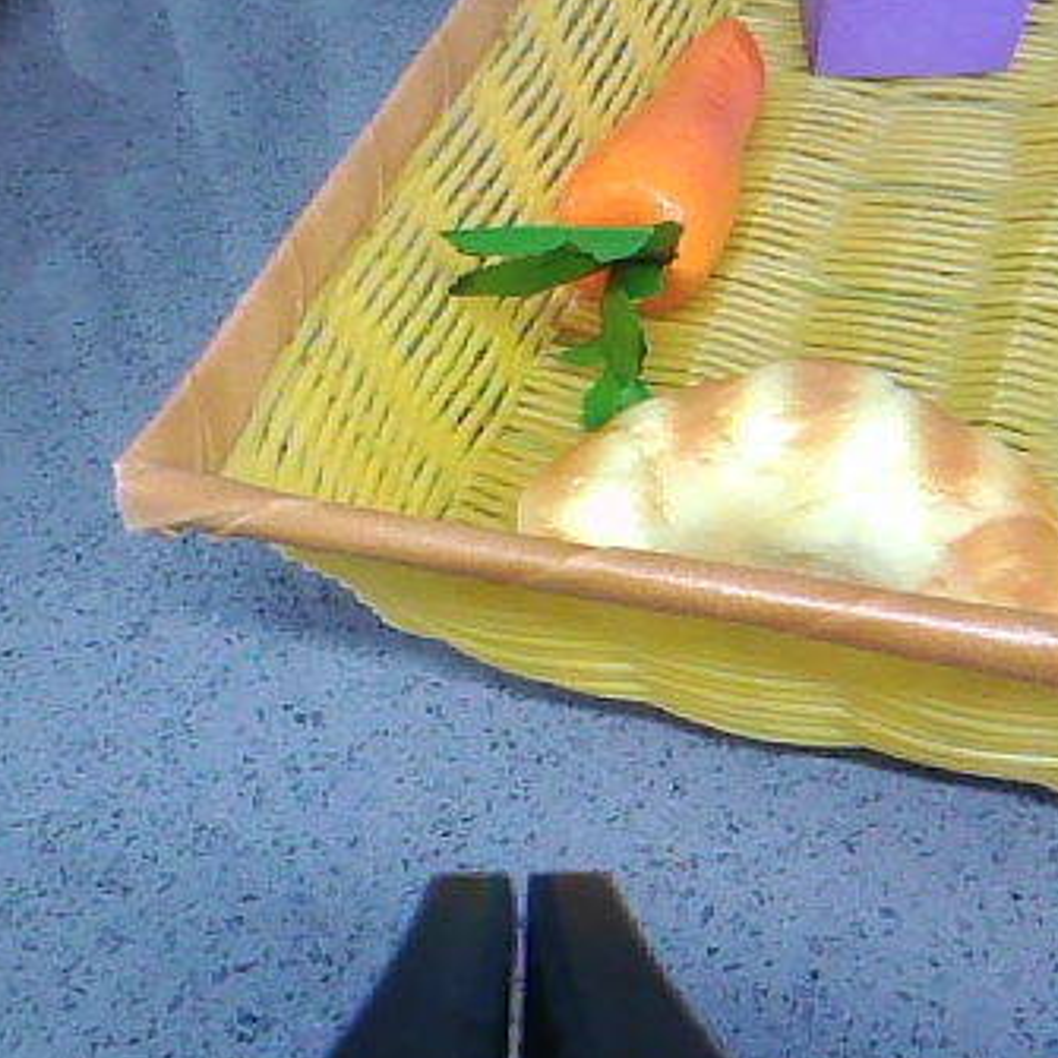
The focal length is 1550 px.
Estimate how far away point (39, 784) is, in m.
0.320
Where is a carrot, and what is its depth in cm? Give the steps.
Location: (671, 162)
Edge pixels: (636, 111), (738, 206)
Apparent span = √((738 − 636)² + (206 − 111)²) = 139 px
Actual span ≈ 3.5 cm
Depth = focal length × actual span / apparent span = 1550 × 3.5 / 139 = 39.0 cm
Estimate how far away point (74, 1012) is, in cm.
28.4
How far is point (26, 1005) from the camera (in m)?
0.286
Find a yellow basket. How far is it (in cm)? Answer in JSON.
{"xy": [1050, 241], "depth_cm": 40.6}
